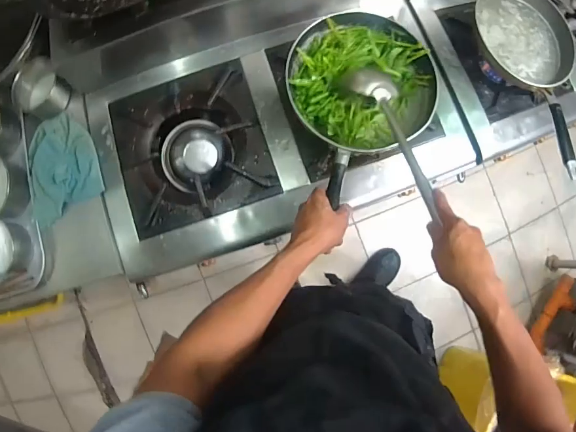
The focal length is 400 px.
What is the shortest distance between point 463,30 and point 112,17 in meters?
0.753

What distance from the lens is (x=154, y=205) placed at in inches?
29.92

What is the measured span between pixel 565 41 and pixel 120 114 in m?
1.076

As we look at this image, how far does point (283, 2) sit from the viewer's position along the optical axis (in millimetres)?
799

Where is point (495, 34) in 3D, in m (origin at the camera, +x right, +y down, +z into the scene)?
(0.470, -0.402, 0.760)

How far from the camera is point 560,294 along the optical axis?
1292 millimetres

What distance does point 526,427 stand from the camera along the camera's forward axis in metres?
0.358

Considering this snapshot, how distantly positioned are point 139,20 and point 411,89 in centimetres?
54.7

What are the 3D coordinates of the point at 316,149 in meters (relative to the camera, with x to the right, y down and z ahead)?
(0.056, -0.129, 0.782)

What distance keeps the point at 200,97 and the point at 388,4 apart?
1.560ft

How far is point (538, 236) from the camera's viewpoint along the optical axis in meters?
1.486

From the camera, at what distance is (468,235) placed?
482 mm

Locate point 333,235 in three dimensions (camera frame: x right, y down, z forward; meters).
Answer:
(0.065, 0.029, 0.588)

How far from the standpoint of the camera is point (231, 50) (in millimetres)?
796

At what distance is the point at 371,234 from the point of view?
1504 millimetres

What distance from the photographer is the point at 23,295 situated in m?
0.747
